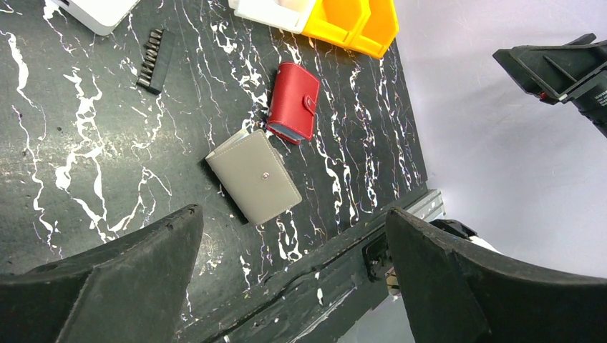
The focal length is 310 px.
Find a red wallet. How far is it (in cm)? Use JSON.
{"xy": [291, 113], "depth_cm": 44.0}
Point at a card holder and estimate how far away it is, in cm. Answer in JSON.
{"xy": [245, 161], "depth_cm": 36.6}
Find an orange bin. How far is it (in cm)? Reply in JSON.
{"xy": [338, 19], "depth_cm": 56.3}
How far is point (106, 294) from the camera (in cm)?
7.5
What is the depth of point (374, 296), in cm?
57.8
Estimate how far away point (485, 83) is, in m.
0.693
